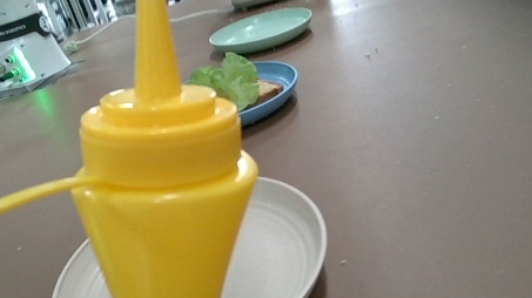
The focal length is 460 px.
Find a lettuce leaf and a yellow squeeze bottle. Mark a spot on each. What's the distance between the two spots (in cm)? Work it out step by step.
Lettuce leaf: at (234, 80), depth: about 58.9 cm
Yellow squeeze bottle: at (168, 168), depth: about 10.0 cm
Offset across the image: about 11.9 cm
Depth offset = 58.9 - 10.0 = 48.9 cm
Distance = sqrt(offset across the image^2 + depth offset^2) = sqrt(11.9^2 + 48.9^2) = 50.3 cm
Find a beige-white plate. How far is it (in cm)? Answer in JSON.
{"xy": [281, 246], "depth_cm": 33.1}
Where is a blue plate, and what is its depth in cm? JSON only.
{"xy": [278, 73], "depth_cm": 63.3}
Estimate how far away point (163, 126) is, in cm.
10.1
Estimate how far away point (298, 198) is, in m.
0.347
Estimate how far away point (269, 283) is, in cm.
30.4
